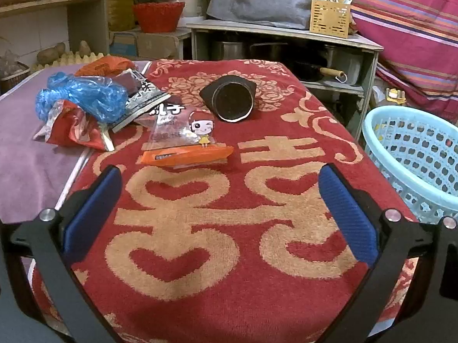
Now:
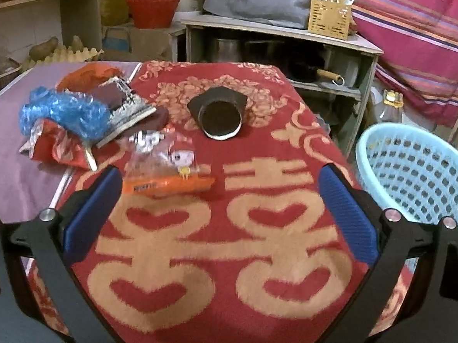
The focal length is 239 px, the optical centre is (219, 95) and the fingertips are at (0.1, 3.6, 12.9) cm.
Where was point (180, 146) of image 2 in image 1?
[199, 116]
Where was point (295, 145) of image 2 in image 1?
[304, 126]
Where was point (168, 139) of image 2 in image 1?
[188, 110]
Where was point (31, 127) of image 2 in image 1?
[49, 109]
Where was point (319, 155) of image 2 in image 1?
[328, 133]
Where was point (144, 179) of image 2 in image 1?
[165, 148]
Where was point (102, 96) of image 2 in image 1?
[119, 82]
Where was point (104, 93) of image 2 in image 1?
[120, 81]
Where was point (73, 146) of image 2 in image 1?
[90, 128]
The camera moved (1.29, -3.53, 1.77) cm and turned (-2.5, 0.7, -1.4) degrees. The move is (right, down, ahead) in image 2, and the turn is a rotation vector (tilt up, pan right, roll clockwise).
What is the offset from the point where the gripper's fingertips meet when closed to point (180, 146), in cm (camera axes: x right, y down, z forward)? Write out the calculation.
In image 1: (199, 116)
Lens distortion: small
Corrected for the turn = (199, 116) rotated by (2.5, -0.7, 1.4) degrees = (196, 105)
Parallax in y = 105 - 146 = -41 px
Pixels from centre = 105 - 95 = 10 px
Depth = (focal length * move down - pixels from centre * move ahead) / parallax = (239 * (-3.53) - 10 * 1.77) / (-41) = (-843.67 - 17.7) / (-41) = -861.37 / (-41) = 21.0 cm
Right of the camera = (x - centre x) * depth / focal length = (180 - 219) * 21.0 / 239 = -3.4 cm
Down from the camera = (y - centre y) * depth / focal length = (146 - 95) * 21.0 / 239 = 4.5 cm
From the fingertips = (right, down, depth) - fingertips = (-3.4, 4.5, 21.0) - (0.1, 3.6, 12.9) = (-3.5, 0.9, 8.1) cm
Would the fingertips close on that exact spot? no
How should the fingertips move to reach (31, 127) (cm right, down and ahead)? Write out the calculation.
In image 1: (49, 109)
Lens distortion: too large to triangulate
Estimated depth: about 21.6 cm
Right of the camera: about -22.3 cm
Down from the camera: about 3.8 cm
From the fingertips = (right, down, depth) - fingertips = (-22.3, 3.8, 21.6) - (0.1, 3.6, 12.9) = (-22.4, 0.2, 8.7) cm
Would the fingertips close on that exact spot? no
